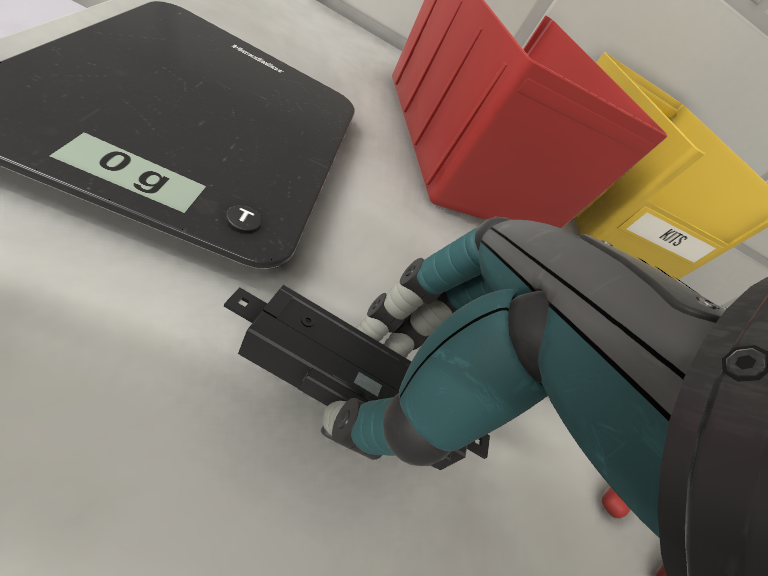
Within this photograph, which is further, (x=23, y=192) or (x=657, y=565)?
(x=657, y=565)

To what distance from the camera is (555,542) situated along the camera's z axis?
7.58 inches

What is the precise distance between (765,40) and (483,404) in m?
0.69

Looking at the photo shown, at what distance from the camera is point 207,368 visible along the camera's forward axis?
0.17m

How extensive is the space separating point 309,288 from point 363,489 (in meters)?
0.11

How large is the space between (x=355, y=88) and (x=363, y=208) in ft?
0.62

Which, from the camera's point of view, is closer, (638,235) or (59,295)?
(59,295)

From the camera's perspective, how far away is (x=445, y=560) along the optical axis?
16.5 cm

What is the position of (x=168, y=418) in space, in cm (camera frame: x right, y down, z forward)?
(-8.4, 5.1, 15.1)

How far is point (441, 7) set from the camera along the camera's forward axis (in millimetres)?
364

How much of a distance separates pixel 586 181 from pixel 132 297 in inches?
13.26

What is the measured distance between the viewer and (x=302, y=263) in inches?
8.99

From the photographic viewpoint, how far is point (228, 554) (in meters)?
0.14

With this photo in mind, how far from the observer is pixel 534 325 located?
74mm

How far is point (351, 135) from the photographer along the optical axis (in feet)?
1.12

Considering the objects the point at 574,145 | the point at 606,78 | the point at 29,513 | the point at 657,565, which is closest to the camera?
the point at 29,513

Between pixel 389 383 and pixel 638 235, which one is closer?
pixel 389 383

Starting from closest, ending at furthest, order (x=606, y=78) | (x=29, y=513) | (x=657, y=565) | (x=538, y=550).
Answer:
(x=29, y=513), (x=538, y=550), (x=657, y=565), (x=606, y=78)

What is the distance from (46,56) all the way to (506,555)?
13.63 inches

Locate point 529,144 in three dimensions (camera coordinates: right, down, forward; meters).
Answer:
(0.109, -0.107, 0.291)

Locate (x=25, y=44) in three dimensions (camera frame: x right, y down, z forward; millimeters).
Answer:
(-216, -147, 235)

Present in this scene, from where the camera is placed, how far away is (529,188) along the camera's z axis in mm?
328

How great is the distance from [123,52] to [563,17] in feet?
1.65
